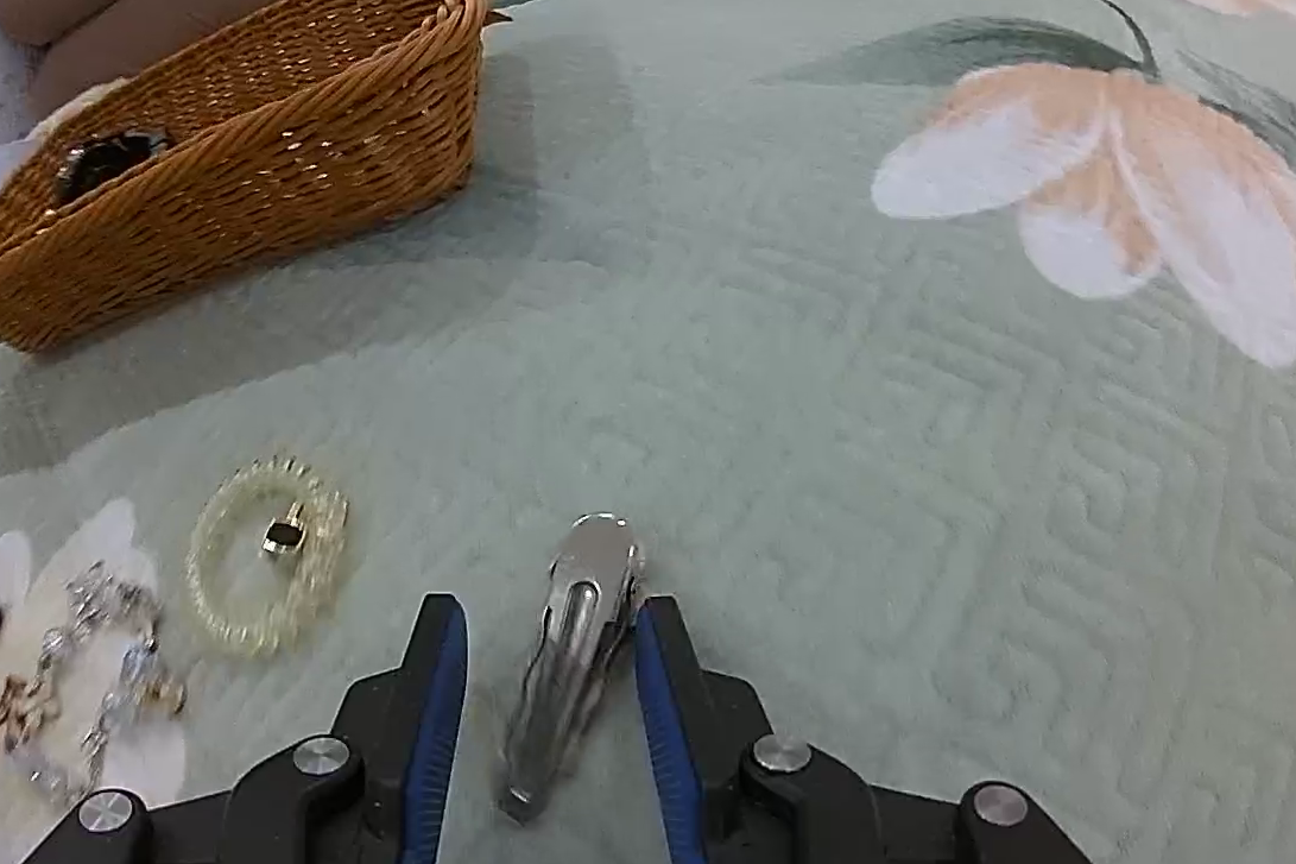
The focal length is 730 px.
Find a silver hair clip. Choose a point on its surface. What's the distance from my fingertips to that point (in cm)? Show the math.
Where the fingertips would meet: pixel (557, 632), depth ≈ 12.9 cm
Silver hair clip: pixel (574, 651), depth ≈ 11.7 cm
Ahead = object depth - fingertip depth = 11.7 - 12.9 = -1.2 cm
Right of the fingertips ≈ 0.3 cm
Down from the fingertips ≈ 0.0 cm
Distance = √(ahead² + right² + down²) = √((-1.2)² + 0.3² + 0.0²) = 1.2 cm
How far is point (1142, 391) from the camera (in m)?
0.119
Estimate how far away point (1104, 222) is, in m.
0.149
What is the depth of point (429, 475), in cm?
16.3
